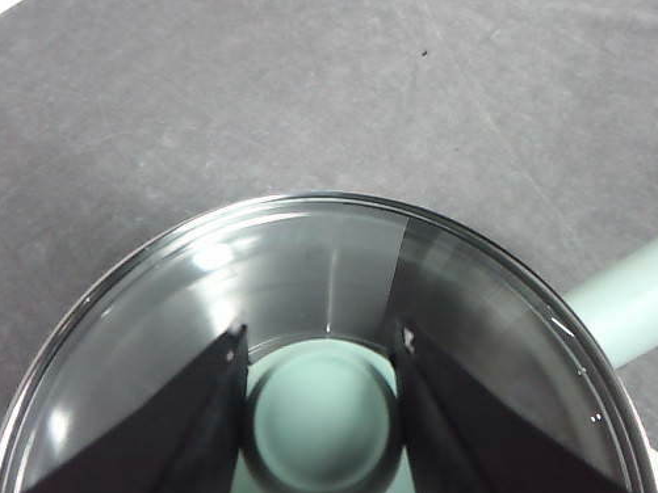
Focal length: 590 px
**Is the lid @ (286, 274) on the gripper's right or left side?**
left

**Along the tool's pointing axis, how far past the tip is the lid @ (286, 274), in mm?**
67 mm

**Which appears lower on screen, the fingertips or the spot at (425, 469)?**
the spot at (425, 469)

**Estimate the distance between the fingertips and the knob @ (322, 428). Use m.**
0.019 m

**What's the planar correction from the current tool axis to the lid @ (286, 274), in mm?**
left 12 mm, then down 20 mm

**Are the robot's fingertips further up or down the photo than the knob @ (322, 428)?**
up

